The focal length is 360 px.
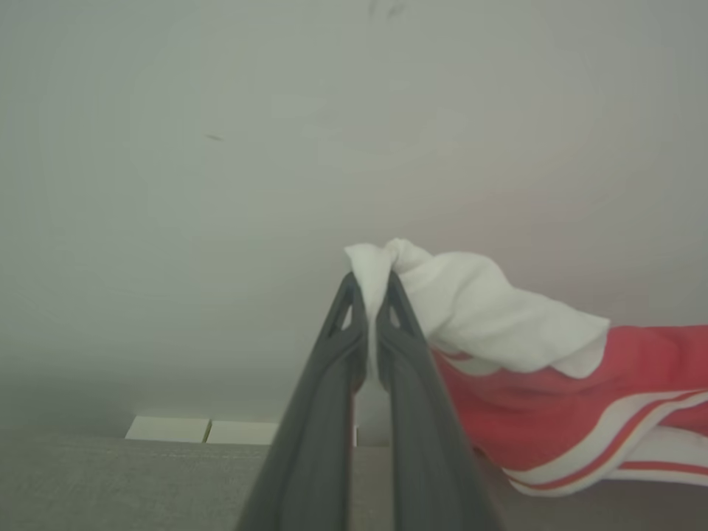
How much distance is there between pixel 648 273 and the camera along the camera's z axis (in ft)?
1.003

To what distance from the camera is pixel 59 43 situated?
0.251m

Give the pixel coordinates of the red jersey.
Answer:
(656, 362)

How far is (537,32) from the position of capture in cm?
21.8

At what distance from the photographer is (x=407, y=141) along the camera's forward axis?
0.264 meters

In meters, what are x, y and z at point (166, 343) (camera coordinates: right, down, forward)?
(-0.193, 0.080, 0.391)

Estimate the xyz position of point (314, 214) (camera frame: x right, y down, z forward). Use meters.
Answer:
(-0.033, -0.042, 0.304)

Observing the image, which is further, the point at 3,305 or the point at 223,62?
the point at 3,305

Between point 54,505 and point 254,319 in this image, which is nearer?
point 54,505

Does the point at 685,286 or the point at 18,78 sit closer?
the point at 18,78

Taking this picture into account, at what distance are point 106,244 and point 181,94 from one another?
0.161 meters

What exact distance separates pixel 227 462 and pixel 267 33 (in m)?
0.280

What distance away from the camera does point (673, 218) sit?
275mm

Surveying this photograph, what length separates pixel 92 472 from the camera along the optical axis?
22.4cm

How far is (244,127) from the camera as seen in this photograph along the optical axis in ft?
0.886

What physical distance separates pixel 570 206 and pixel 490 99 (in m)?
0.112

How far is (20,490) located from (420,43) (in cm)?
35.9

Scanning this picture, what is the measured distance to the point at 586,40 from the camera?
0.217 m
